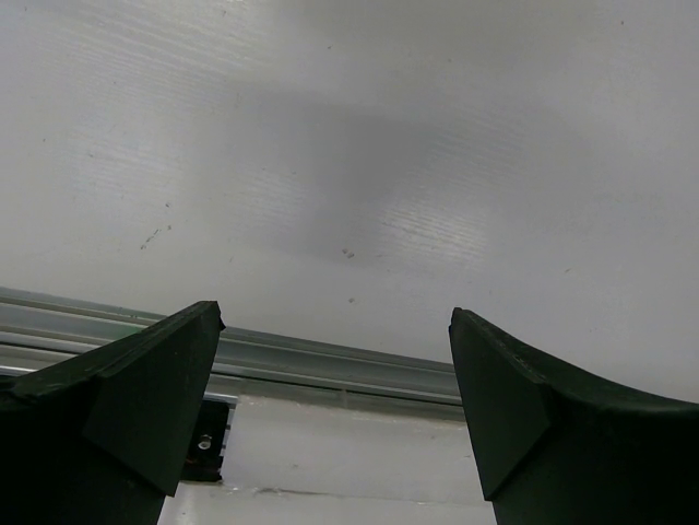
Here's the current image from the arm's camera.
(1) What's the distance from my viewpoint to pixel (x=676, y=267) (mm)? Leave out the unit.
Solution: 322
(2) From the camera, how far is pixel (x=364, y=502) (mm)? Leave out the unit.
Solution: 477
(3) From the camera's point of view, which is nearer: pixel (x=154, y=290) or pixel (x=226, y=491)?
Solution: pixel (x=154, y=290)
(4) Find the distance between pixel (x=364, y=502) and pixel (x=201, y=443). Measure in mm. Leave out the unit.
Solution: 206
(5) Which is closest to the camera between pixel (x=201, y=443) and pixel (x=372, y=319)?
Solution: pixel (x=372, y=319)
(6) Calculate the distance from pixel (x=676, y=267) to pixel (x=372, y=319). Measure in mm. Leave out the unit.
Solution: 234
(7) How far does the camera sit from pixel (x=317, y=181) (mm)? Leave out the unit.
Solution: 261
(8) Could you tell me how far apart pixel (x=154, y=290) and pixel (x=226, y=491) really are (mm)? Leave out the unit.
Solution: 261
